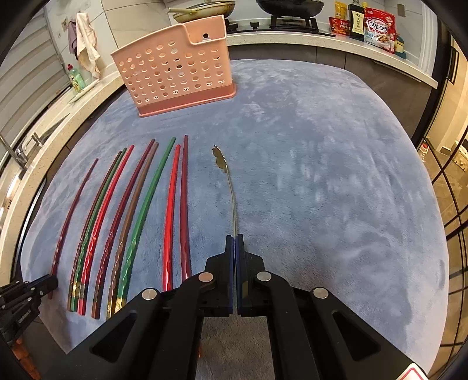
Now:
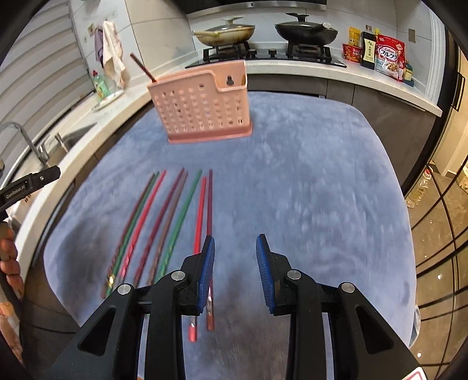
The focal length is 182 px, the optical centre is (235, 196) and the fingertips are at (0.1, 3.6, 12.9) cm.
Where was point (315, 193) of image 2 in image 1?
[325, 153]
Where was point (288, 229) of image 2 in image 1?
[297, 201]
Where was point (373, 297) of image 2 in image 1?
[413, 283]
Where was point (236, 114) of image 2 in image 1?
[215, 73]
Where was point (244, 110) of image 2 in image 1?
[224, 68]
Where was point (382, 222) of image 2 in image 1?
[409, 188]
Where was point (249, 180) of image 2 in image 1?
[236, 142]
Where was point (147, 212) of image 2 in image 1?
[110, 197]
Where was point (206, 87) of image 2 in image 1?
[178, 43]
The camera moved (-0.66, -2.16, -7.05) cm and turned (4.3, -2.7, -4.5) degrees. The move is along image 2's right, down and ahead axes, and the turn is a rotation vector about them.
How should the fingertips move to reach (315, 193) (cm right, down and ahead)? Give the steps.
In image 1: (325, 153)
Lens distortion: too large to triangulate
Estimated depth ≈ 24.4 cm
Right of the camera ≈ 11.5 cm
Down from the camera ≈ -0.4 cm
From the fingertips = (right, down, depth) - fingertips = (11.5, -0.4, 24.4) - (0.1, 3.6, 12.9) = (11.4, -4.0, 11.5) cm
Between the fingers? no
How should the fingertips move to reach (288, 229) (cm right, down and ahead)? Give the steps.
In image 1: (297, 201)
Lens distortion: small
Corrected for the turn = (297, 201) rotated by (-4.3, 2.7, 4.5) degrees = (306, 220)
Disparity in x = 306 - 288 = 18 px
Pixels from centre = 306 - 235 = 71 px
Depth = (focal length * move right - pixels from centre * move ahead) / disparity = (182 * (-0.66) - 71 * (-7.05)) / 18 = (-120.12 - (-500.55)) / 18 = 380.43 / 18 = 21.1 cm
Right of the camera ≈ 6.5 cm
Down from the camera ≈ 4.0 cm
From the fingertips = (right, down, depth) - fingertips = (6.5, 4.0, 21.1) - (0.1, 3.6, 12.9) = (6.4, 0.4, 8.2) cm
Between the fingers? no
